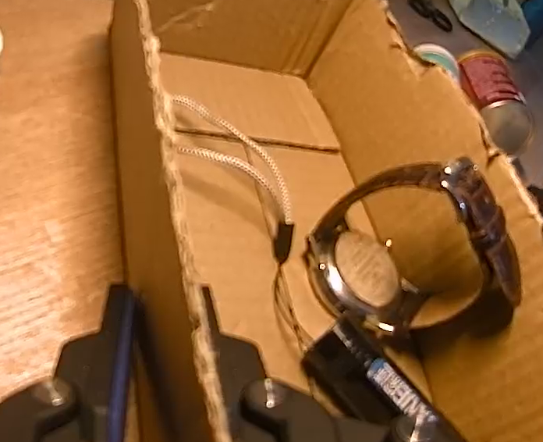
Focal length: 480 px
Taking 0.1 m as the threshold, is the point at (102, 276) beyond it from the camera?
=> Yes
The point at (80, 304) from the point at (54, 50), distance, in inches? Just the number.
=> 4.8
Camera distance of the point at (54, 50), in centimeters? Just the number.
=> 18.7
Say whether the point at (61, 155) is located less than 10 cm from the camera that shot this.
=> No
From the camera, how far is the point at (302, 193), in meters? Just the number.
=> 0.200
